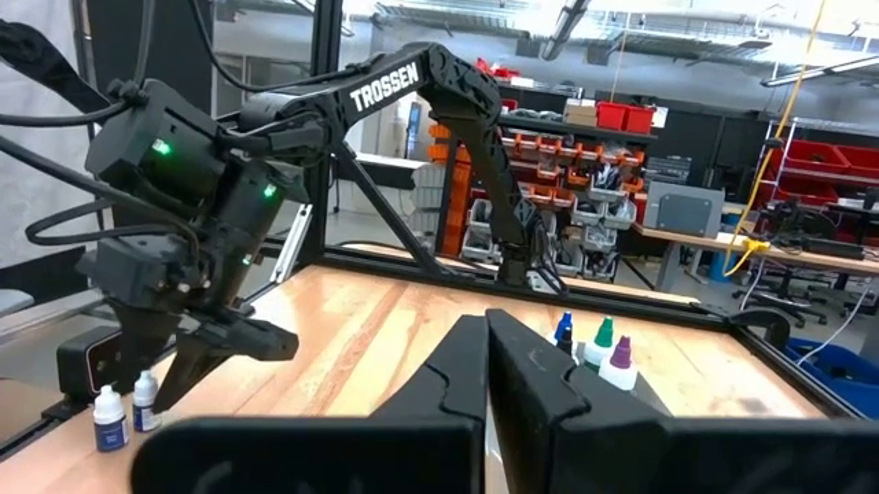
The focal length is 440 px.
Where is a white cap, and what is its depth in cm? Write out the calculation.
Pixel: (107, 402)
Edge pixels: (109, 386), (109, 423)
Span in pixels = 423 − 386 = 37 px
Physical span ≈ 2.7 cm
Distance from the camera = focal length × physical span / span in pixels = 440 × 2.7 / 37 = 32.1 cm
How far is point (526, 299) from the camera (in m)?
0.76
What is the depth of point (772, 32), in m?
4.08
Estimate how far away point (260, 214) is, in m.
0.34
